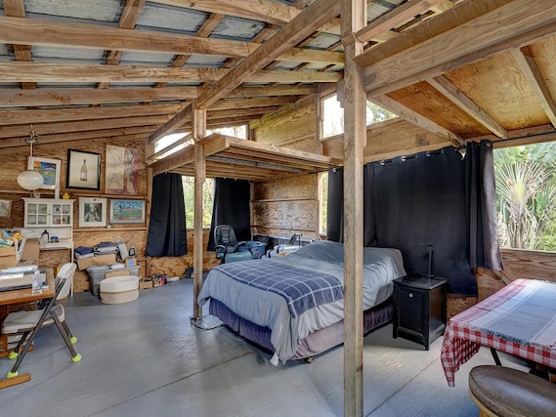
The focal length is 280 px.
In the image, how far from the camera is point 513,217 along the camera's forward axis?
148 inches

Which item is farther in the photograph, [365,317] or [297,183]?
[297,183]

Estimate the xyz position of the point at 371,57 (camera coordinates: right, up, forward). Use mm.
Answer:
(562, 907, 1698)

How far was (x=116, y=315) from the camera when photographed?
3.85m

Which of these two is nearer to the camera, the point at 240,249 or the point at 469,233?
the point at 469,233

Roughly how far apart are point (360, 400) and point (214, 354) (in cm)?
158

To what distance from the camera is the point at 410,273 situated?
3.74m

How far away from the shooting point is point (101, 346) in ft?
9.75

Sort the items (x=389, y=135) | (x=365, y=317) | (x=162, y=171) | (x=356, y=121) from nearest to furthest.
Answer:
1. (x=356, y=121)
2. (x=365, y=317)
3. (x=389, y=135)
4. (x=162, y=171)

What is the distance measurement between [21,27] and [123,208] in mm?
4093

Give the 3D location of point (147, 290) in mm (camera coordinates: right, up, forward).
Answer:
(-2379, -1491, 5128)

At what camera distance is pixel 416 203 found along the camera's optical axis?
3.71 m

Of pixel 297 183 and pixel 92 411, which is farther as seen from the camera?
pixel 297 183

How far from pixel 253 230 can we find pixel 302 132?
2679mm

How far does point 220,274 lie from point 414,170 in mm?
2838

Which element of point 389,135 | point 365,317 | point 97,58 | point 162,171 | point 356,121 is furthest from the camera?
point 162,171

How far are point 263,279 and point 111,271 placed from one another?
10.5 feet

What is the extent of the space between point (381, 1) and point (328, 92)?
93.9 inches

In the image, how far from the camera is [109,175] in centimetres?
532

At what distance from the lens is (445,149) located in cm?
346

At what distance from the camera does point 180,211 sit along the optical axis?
6.00 metres

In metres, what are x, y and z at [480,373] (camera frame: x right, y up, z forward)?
(1.11, -0.91, 1.56)

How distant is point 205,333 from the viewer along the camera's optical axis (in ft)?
10.8
